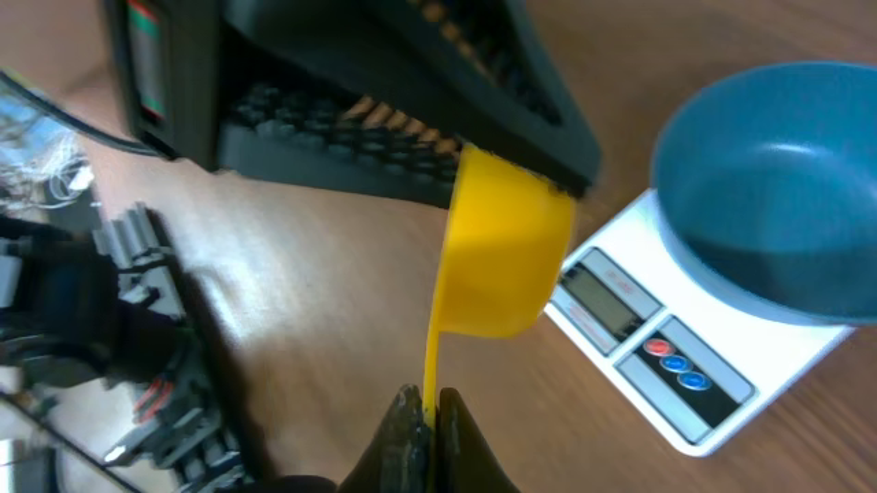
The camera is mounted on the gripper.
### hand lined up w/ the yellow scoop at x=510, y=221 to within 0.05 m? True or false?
true

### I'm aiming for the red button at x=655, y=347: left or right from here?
right

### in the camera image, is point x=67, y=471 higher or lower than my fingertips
lower

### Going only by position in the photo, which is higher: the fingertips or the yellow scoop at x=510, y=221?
the yellow scoop at x=510, y=221

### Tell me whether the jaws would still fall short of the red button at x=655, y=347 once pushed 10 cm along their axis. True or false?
true

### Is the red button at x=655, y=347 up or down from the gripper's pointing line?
down

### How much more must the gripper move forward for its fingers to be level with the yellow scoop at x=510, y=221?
2 cm

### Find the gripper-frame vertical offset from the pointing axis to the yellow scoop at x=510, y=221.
up by 4 cm

